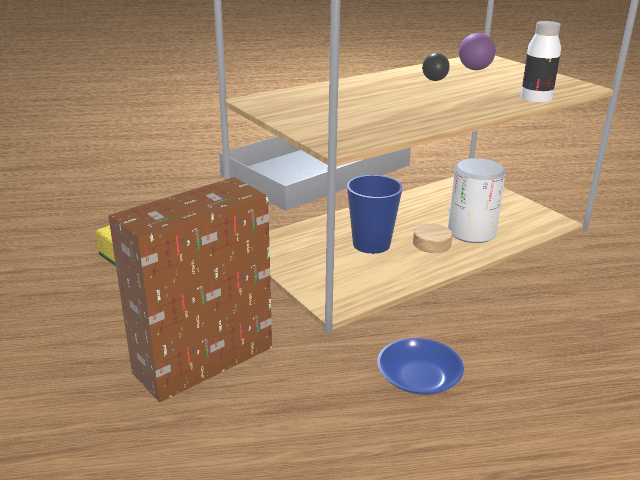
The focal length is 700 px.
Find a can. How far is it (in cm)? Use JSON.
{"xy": [476, 200], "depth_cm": 100.9}
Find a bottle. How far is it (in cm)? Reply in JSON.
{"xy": [542, 63], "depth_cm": 91.9}
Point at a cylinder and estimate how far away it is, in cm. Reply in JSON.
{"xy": [432, 238], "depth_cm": 101.5}
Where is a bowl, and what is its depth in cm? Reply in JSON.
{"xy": [420, 366], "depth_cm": 79.7}
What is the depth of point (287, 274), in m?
0.962
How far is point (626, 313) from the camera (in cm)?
90.2
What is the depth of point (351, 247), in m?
1.031
